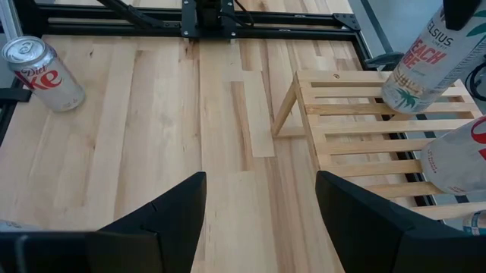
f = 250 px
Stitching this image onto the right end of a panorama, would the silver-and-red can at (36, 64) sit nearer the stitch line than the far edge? Yes.
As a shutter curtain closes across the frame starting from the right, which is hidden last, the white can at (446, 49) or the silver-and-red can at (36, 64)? The silver-and-red can.
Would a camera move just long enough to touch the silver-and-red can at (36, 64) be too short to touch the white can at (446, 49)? No.
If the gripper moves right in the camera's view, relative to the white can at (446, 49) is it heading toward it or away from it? Toward it.
